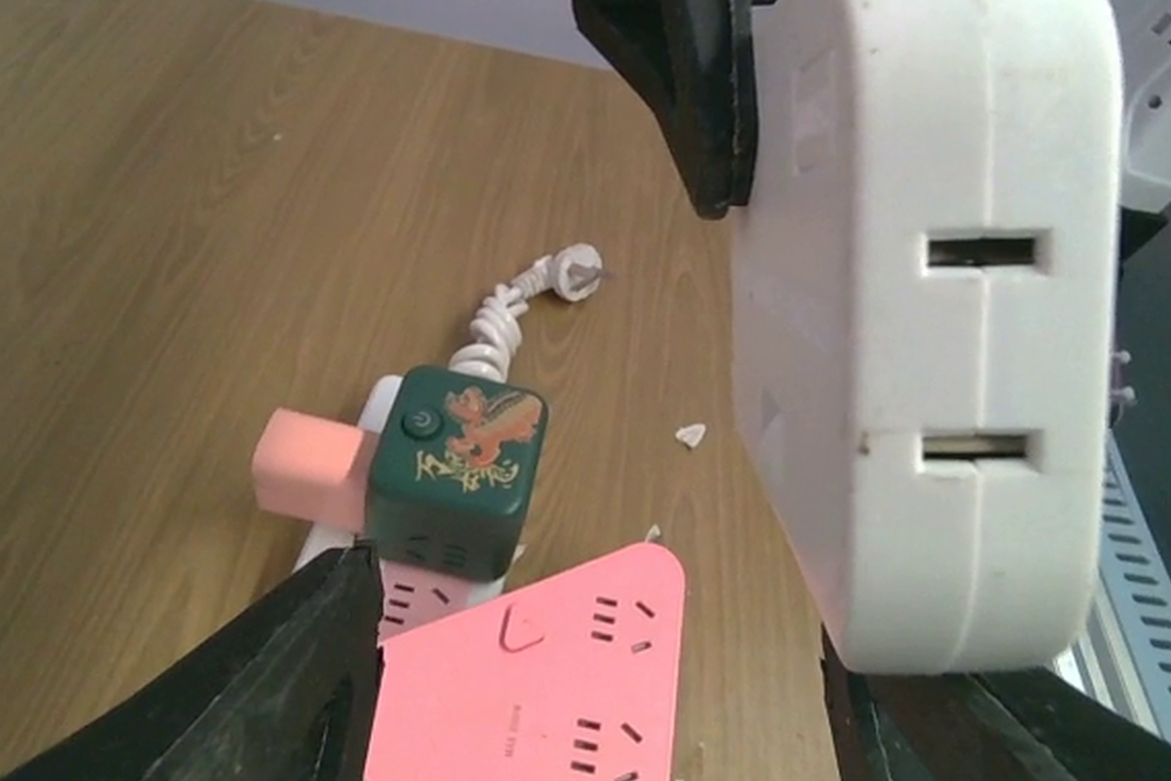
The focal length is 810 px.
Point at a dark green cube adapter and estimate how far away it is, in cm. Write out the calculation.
Pixel: (456, 460)
Endpoints: (429, 567), (477, 377)
Size in pixels = sqrt((477 - 429)**2 + (567 - 377)**2) = 196 px
Real size ~ 7.3 cm
Depth = focal length * real size / size in pixels = 810 * 7.3 / 196 = 30.2 cm
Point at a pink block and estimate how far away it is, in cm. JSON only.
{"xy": [310, 460], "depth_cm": 28.9}
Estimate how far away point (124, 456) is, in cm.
35.3
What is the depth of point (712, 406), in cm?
43.4
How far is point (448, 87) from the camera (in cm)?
58.6
